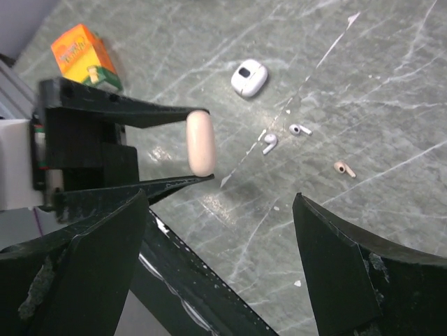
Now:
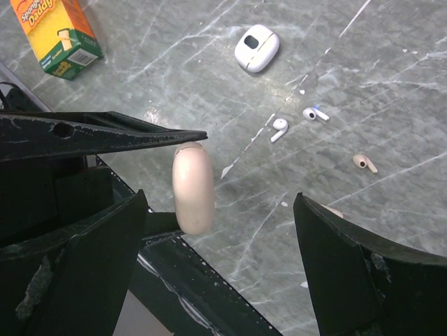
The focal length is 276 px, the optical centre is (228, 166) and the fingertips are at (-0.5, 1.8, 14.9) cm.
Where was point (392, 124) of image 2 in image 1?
[365, 136]
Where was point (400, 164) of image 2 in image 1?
[375, 169]
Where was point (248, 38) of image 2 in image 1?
[242, 70]
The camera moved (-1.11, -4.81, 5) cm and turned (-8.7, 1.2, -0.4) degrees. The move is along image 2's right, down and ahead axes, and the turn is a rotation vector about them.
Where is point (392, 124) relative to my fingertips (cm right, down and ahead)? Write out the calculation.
Same point in image 1: (365, 136)
Lens distortion: small
With the camera's turn undone = (365, 136) rotated by (8.7, -1.2, 0.4) degrees = (362, 94)
Disparity in x = 362 - 392 = -30 px
Pixels from centre = 362 - 228 = 134 px
Depth = (focal length * move right - pixels from centre * move ahead) / disparity = (276 * (-1.11) - 134 * 5) / (-30) = (-306.36 - 670) / (-30) = -976.36 / (-30) = 32.5 cm
Right of the camera ~ 19.5 cm
Down from the camera ~ -5.0 cm
From the fingertips = (right, down, depth) - fingertips = (19.5, -5.0, 32.5) - (-0.5, 1.8, 14.9) = (20.0, -6.8, 17.6) cm
Would the fingertips close on that exact spot? no
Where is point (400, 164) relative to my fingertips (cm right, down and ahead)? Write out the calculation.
Same point in image 1: (375, 169)
Lens distortion: small
With the camera's turn undone = (375, 169) rotated by (8.7, -1.2, 0.4) degrees = (369, 128)
Disparity in y = 128 - 164 = -36 px
Pixels from centre = 128 - 166 = -38 px
Depth = (focal length * move down - pixels from centre * move ahead) / disparity = (276 * (-4.81) - (-38) * 5) / (-36) = (-1327.56 - (-190)) / (-36) = -1137.56 / (-36) = 31.6 cm
Right of the camera ~ 19.9 cm
Down from the camera ~ -0.2 cm
From the fingertips = (right, down, depth) - fingertips = (19.9, -0.2, 31.6) - (-0.5, 1.8, 14.9) = (20.4, -2.0, 16.7) cm
Would the fingertips close on that exact spot? no
